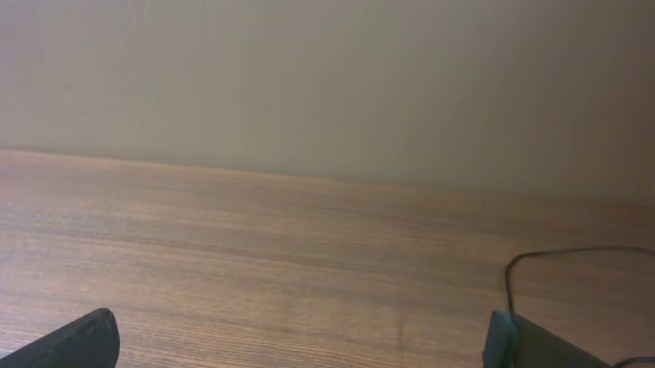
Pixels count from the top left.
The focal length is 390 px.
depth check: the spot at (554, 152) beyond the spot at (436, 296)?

Yes

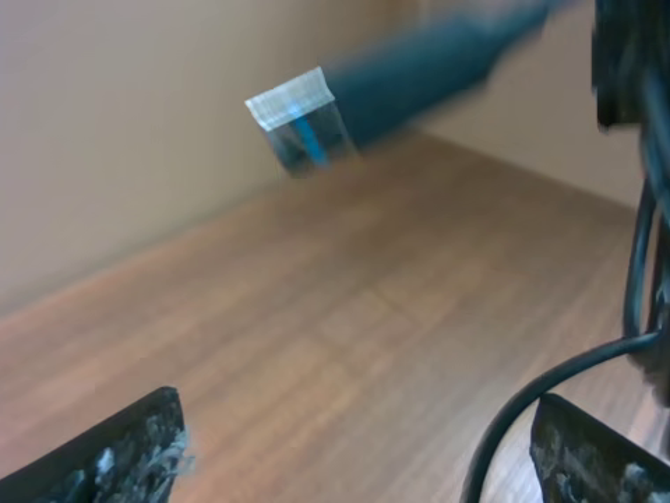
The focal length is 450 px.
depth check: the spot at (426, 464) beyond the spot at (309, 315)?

No

